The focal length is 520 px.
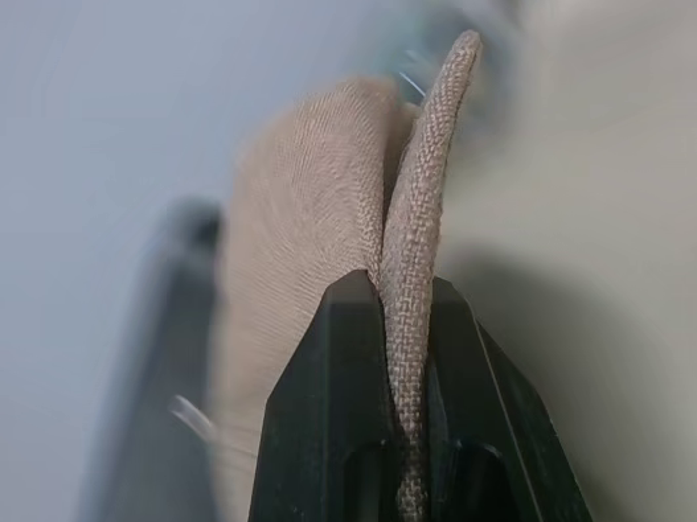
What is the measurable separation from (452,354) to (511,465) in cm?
1.5

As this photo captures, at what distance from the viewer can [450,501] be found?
62 mm

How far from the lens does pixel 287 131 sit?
14.2 centimetres

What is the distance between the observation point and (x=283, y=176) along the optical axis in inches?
5.33

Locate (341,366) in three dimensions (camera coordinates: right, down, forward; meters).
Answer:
(-0.001, 0.013, 0.065)

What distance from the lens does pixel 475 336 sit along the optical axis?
0.234ft

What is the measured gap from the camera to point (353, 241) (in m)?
0.100

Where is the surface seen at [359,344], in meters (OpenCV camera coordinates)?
(0.001, 0.011, 0.068)

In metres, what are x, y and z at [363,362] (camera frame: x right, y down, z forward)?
(0.002, 0.013, 0.066)

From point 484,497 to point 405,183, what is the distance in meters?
0.046

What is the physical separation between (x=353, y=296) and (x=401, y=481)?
0.084ft

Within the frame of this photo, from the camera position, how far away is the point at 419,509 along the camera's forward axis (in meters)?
0.065

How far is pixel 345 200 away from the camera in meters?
0.107

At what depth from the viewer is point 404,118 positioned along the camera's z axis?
0.120m

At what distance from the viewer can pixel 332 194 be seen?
11.2 cm
